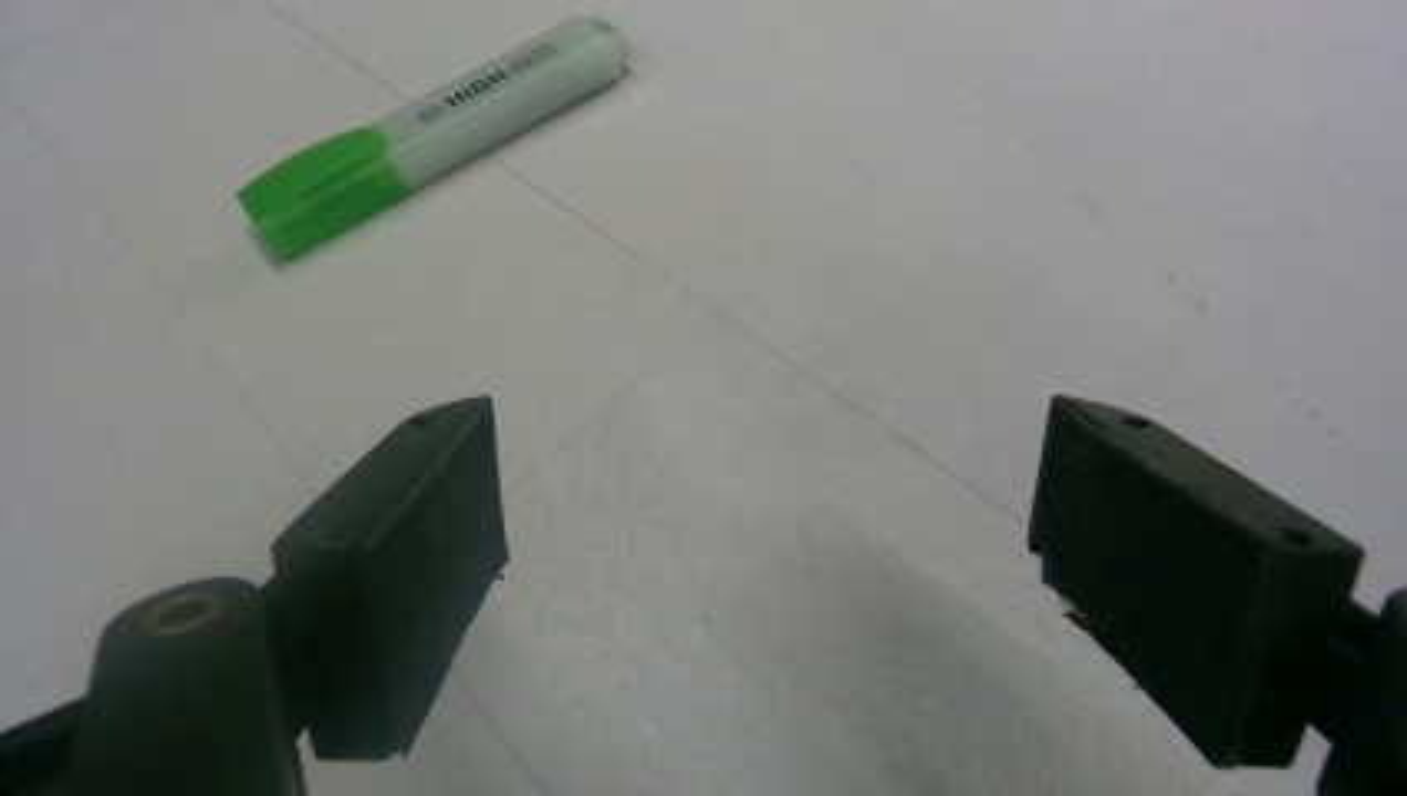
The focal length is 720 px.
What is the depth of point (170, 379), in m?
0.18
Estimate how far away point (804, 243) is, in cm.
18.0
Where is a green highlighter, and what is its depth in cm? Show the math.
Position in the image: (360, 170)
Opposite edges: (422, 99), (457, 163)
Span in pixels = sqrt((457 - 422)^2 + (163 - 99)^2) = 73 px
Real span ≈ 2.1 cm
Depth = focal length * real span / span in pixels = 720 * 2.1 / 73 = 20.7 cm
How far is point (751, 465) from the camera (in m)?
0.15
